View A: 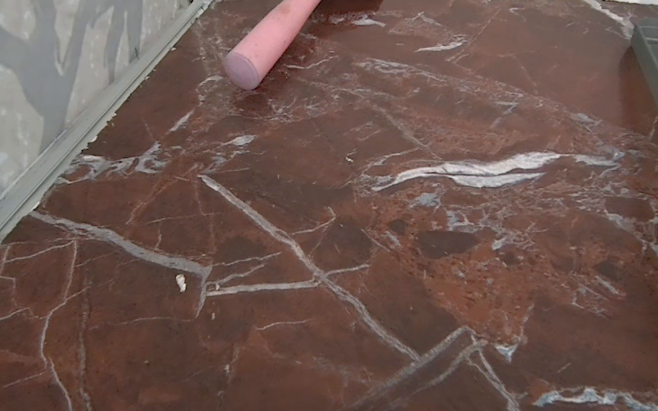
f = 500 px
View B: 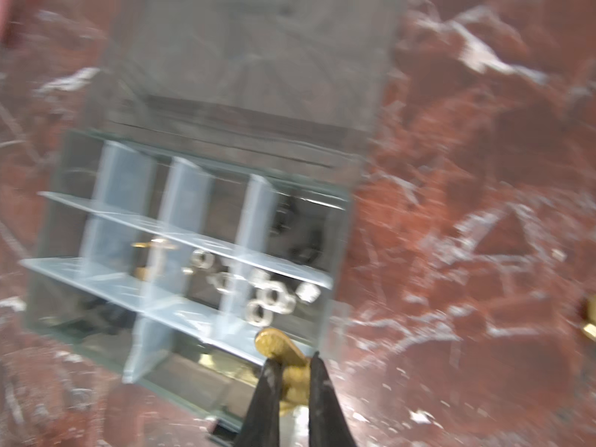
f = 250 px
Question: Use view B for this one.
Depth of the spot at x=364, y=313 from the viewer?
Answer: The spot at x=364, y=313 appears at a camera distance of 230 mm.

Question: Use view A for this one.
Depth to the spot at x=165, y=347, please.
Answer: In camera coordinates, the spot at x=165, y=347 has a depth of 206 mm.

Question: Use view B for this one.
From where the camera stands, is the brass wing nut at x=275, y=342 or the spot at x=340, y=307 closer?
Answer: In the depth comparison of the brass wing nut at x=275, y=342 and the spot at x=340, y=307, the closer one is the brass wing nut at x=275, y=342.

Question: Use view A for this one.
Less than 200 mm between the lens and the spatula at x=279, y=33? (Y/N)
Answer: N

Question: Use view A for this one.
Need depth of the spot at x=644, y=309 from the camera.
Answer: The image puts the spot at x=644, y=309 at a depth of 212 mm.

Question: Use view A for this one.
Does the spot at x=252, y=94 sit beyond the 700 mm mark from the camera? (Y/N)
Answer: N

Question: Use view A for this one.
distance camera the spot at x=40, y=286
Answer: The range from the camera to the spot at x=40, y=286 is 225 mm.

